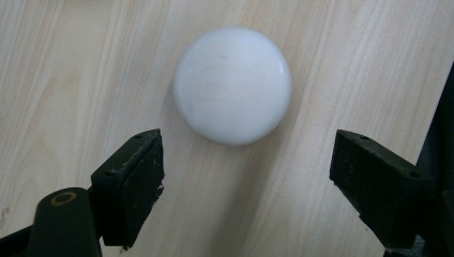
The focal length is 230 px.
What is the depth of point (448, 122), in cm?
14.8
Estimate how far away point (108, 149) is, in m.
0.16
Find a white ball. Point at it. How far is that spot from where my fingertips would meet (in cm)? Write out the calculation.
Where the fingertips would meet: pixel (246, 144), depth ≈ 11.4 cm
White ball: pixel (232, 81), depth ≈ 11.9 cm
Forward = object depth − fingertip depth = 11.9 − 11.4 = 0.5 cm
Right of the fingertips ≈ -0.7 cm
Down from the fingertips ≈ -3.1 cm
Straight-line distance = √(forward² + right² + down²) = √(0.5² + (-0.7)² + (-3.1)²) = 3.2 cm
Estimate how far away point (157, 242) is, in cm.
16.2
